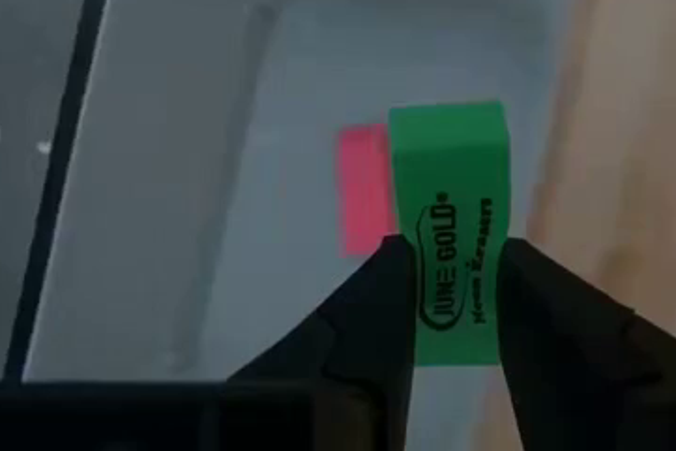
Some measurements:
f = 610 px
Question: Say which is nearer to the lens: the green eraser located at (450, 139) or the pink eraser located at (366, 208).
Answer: The green eraser is the nearer one.

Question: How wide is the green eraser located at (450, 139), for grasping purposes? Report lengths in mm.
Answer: Close to 16 millimeters.

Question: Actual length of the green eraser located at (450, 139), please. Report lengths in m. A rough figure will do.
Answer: Approximately 0.05 meters.

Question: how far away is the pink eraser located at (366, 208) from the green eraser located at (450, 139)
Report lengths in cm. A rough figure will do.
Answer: About 14 centimeters.

